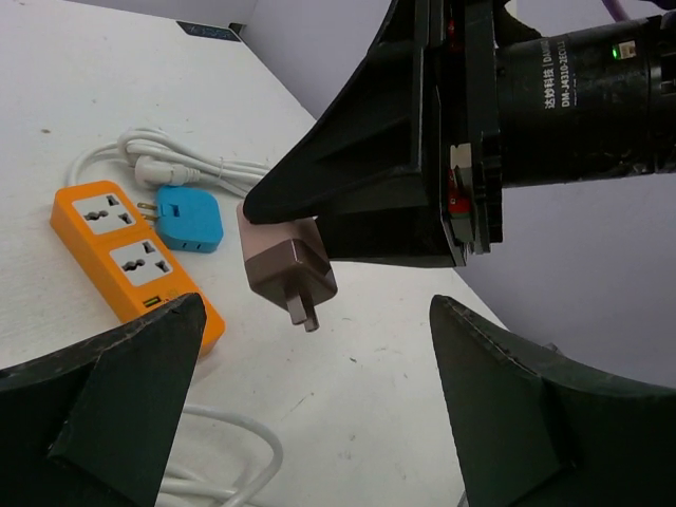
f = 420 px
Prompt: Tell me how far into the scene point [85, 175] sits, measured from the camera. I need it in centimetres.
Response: Approximately 35.9 centimetres

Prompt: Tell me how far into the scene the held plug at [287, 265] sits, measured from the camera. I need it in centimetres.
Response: Approximately 16.1 centimetres

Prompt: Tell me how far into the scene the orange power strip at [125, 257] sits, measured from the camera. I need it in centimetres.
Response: Approximately 29.9 centimetres

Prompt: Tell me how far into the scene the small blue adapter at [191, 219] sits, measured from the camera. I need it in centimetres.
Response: Approximately 37.5 centimetres

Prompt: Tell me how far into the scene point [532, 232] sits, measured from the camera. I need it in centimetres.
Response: Approximately 57.8 centimetres

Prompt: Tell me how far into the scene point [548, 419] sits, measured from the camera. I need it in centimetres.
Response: Approximately 6.7 centimetres

